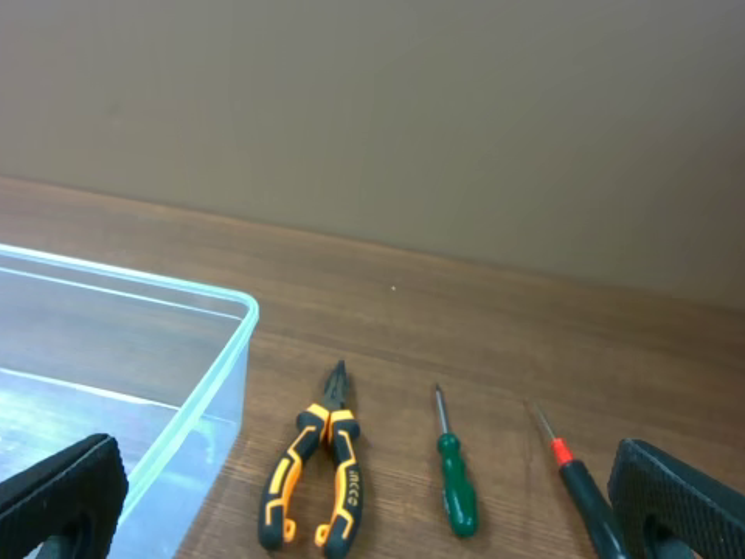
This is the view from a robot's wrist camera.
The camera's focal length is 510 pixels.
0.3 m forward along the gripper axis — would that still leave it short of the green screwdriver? no
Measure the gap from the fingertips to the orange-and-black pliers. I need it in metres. 0.25 m
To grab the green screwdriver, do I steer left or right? right
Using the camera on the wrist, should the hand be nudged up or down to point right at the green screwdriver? down
